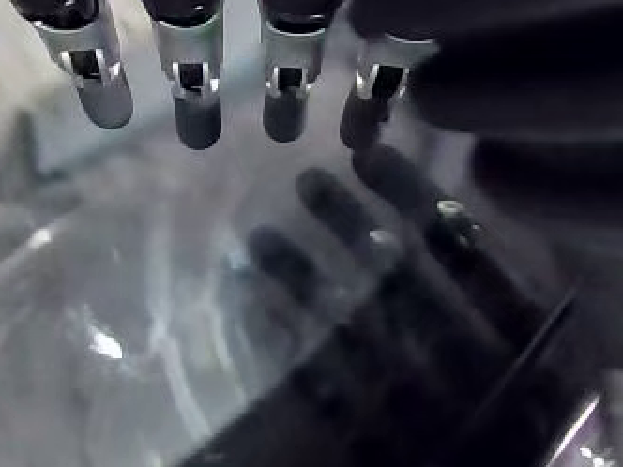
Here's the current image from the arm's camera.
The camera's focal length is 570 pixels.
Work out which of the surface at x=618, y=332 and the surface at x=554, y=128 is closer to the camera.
surface at x=554, y=128
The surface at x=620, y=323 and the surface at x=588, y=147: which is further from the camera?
surface at x=620, y=323
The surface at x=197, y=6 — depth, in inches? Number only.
5.1
